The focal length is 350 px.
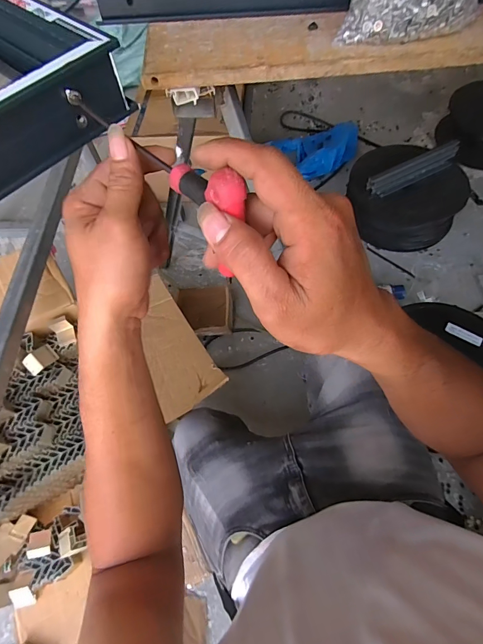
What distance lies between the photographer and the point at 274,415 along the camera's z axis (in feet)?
2.993

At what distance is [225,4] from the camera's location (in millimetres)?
482

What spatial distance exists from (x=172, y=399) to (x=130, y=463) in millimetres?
413

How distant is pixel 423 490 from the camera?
1.746 feet

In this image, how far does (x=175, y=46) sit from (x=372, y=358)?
0.456 m

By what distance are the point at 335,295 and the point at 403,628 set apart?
0.701 ft

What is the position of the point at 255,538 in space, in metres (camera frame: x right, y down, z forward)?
(0.021, 0.328, 0.536)

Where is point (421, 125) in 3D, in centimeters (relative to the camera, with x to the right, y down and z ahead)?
(63.7, -69.3, 125.8)

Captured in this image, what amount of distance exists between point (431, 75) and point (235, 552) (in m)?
1.698

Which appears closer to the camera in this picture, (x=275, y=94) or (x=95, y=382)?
(x=95, y=382)

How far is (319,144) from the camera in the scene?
4.053ft

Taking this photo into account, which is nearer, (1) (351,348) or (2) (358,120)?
(1) (351,348)

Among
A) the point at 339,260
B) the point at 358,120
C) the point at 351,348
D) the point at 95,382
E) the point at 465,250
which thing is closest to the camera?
the point at 339,260

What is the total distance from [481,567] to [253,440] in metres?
0.432

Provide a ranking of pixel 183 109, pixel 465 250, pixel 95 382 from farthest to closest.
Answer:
pixel 465 250
pixel 183 109
pixel 95 382

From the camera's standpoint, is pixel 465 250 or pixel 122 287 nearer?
pixel 122 287

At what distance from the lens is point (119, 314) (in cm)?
24.5

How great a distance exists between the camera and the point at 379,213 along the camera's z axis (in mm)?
1068

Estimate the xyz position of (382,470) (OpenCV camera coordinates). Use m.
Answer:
(0.213, 0.224, 0.536)

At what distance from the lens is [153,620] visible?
27.8 cm

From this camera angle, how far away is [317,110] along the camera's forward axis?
4.581 feet

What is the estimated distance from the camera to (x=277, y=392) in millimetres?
904

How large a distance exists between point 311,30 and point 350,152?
83.2 centimetres
